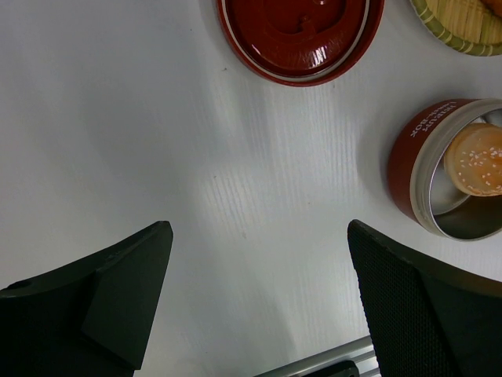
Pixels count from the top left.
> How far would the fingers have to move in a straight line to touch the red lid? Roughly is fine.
roughly 14 centimetres
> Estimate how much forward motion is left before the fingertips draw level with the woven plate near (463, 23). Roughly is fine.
Estimated 17 centimetres.
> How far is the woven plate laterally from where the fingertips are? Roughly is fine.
Estimate: 16 centimetres right.
